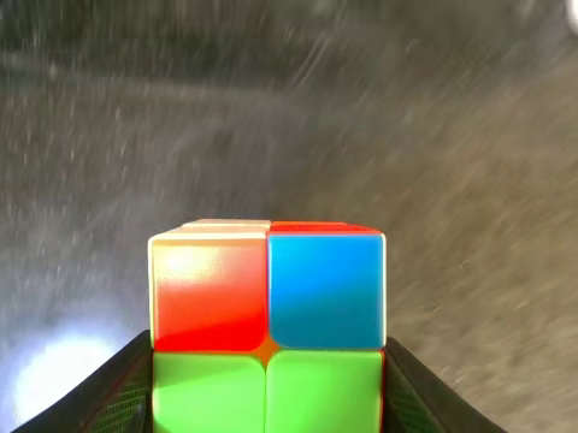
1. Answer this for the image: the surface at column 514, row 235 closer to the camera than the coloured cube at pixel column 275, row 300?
No
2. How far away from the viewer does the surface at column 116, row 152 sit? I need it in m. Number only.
0.185
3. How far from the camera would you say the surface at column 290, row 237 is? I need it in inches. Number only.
3.3
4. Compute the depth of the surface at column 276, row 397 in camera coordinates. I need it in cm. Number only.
8.3
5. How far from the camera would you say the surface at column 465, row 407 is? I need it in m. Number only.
0.064
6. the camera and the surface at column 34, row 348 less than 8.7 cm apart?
No
